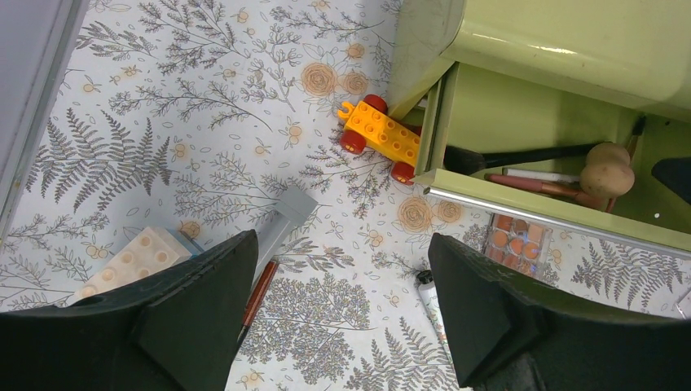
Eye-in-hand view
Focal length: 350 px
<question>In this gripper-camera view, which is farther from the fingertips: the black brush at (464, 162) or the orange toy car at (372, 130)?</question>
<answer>The orange toy car.</answer>
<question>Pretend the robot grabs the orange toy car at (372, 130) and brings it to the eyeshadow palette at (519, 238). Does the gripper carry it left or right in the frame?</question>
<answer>Right.</answer>
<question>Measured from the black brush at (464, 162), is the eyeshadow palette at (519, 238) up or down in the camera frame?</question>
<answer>Down.</answer>
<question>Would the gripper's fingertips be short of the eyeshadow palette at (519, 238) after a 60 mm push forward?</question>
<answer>Yes.</answer>
